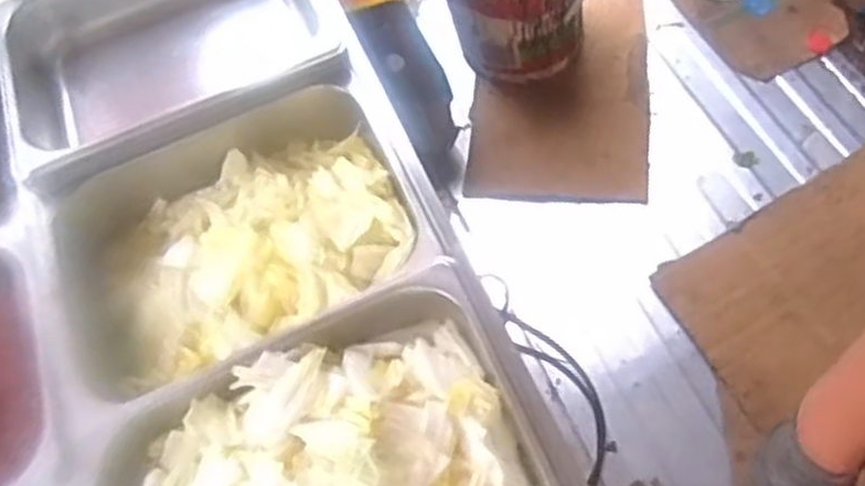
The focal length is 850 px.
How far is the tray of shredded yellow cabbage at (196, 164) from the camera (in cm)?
80.9
